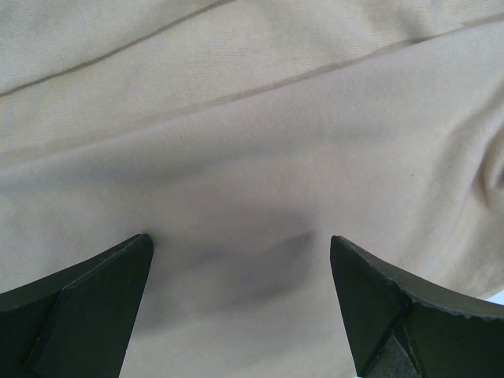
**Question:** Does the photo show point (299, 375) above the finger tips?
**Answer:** No

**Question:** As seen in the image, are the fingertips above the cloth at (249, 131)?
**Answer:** No

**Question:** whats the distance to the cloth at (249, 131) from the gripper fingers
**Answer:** Roughly 0.054 metres

